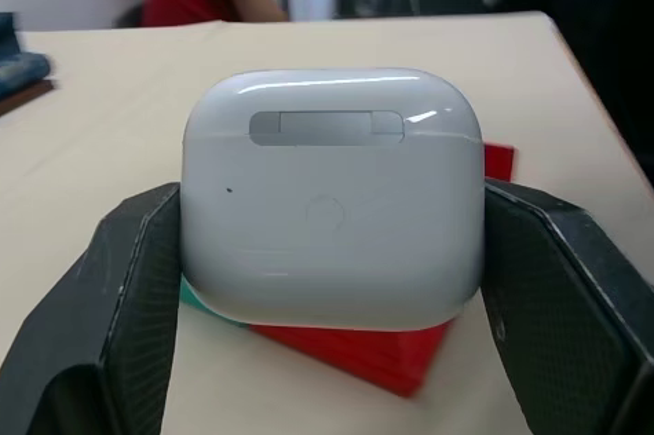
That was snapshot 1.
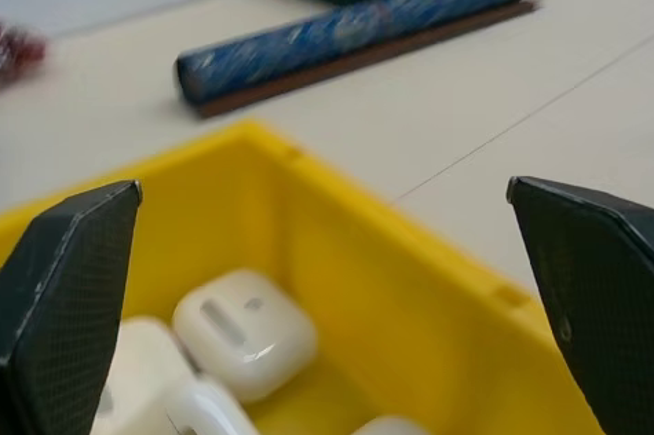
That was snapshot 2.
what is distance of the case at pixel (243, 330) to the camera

0.206 meters

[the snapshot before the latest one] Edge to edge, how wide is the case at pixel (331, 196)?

0.050 meters

